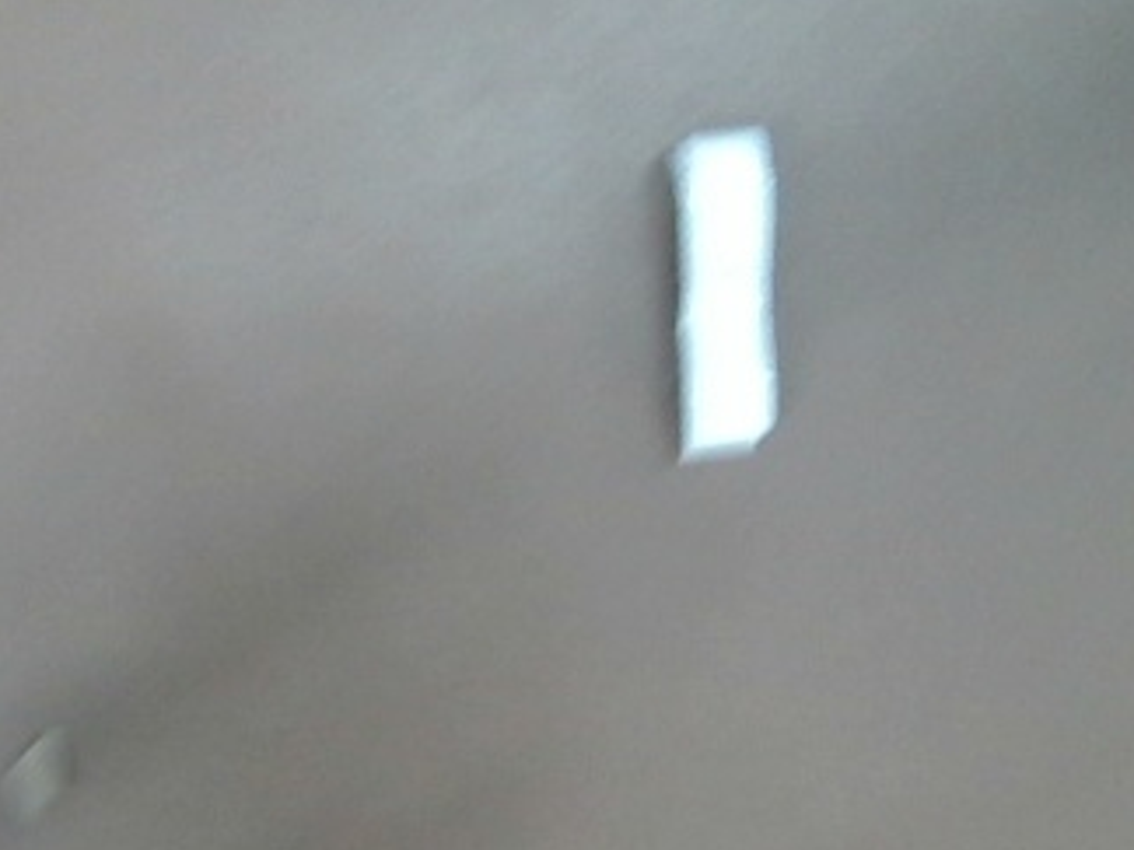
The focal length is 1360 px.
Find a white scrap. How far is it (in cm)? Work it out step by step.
Pixel: (726, 187)
Edge pixels: (723, 131), (730, 457)
Size in the image = √((730 − 723)² + (457 − 131)²) = 326 px
Physical size ≈ 7.8 cm
Distance from the camera = focal length × physical size / size in the image = 1360 × 7.8 / 326 = 32.5 cm
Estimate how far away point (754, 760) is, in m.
0.354
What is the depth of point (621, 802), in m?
0.356
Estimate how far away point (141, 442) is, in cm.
34.0
